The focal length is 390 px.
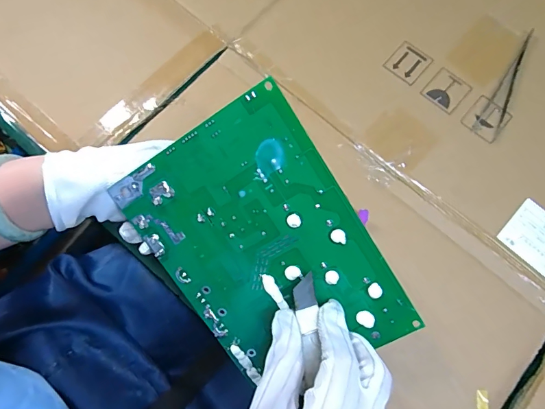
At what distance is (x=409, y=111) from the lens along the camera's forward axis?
37.7cm

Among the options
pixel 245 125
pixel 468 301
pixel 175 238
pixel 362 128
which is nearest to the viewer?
pixel 245 125

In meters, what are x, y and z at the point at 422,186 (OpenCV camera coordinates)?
(0.139, -0.017, 0.358)

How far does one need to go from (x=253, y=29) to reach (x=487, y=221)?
0.29m

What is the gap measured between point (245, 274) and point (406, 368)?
16.1cm

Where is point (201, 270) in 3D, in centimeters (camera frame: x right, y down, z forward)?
(-5.1, 4.7, 27.8)

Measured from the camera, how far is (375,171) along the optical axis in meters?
0.36

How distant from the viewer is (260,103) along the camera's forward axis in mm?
242

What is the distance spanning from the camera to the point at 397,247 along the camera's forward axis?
1.140 feet

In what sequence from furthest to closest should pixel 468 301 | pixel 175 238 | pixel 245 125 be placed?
pixel 468 301
pixel 175 238
pixel 245 125

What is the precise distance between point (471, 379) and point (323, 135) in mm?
244

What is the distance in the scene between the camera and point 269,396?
22.8 cm

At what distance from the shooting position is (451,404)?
30.9 centimetres

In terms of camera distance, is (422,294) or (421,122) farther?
(421,122)

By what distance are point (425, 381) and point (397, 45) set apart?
31.7cm

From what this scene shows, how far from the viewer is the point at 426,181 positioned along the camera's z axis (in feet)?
1.18

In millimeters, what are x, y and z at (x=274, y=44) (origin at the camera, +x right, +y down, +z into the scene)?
(2, -162, 393)

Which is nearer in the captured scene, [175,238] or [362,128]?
[175,238]

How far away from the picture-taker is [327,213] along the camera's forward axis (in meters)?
0.26

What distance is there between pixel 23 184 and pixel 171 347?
8.96 inches

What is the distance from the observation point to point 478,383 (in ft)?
1.02

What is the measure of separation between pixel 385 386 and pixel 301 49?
0.32 m
